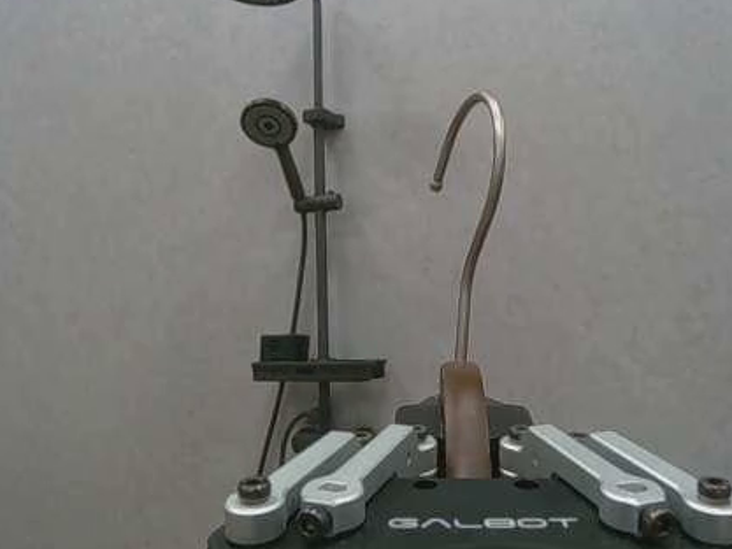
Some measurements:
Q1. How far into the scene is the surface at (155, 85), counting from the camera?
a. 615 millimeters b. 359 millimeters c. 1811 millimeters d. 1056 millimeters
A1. c

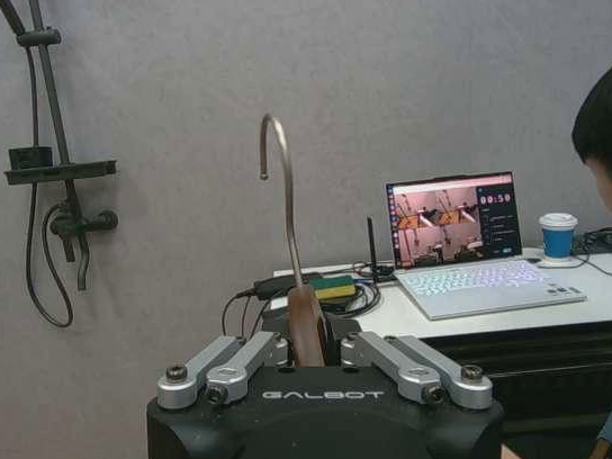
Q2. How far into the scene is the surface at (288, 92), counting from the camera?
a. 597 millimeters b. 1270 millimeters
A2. b

